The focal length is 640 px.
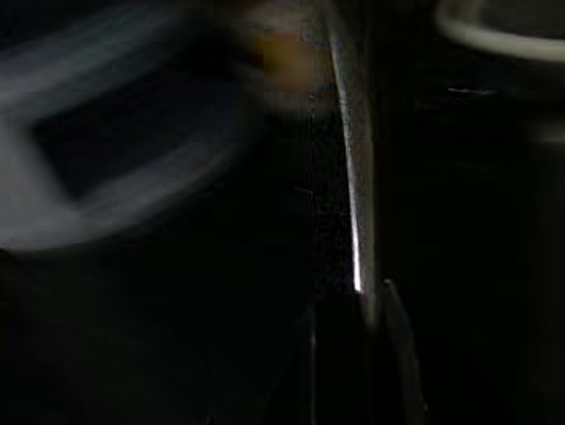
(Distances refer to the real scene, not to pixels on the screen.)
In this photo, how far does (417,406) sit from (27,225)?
38.1cm

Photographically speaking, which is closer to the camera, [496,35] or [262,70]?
[496,35]

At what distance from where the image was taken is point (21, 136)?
1.248 feet

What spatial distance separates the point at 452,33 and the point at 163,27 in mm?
173

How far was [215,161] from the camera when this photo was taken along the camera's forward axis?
43.3cm

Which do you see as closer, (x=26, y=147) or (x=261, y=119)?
(x=26, y=147)

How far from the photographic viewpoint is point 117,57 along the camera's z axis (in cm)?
37.8

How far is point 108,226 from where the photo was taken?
41.1 centimetres

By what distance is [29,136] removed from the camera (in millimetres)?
382

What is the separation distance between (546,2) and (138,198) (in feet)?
0.879

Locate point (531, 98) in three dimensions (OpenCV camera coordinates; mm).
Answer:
(153, -70, 384)

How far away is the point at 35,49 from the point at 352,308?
0.326m

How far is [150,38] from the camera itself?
0.385 m

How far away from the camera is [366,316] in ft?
0.308

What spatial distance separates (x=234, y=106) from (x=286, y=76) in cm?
4.5

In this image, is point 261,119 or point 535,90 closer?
point 535,90

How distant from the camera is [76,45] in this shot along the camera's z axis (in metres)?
0.370

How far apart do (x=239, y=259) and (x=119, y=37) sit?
149mm

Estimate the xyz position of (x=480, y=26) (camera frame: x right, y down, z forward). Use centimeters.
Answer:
(11.9, -11.1, 37.5)

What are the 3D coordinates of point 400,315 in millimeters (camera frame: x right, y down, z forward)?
(17, 15, 93)

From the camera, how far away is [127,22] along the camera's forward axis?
379 millimetres
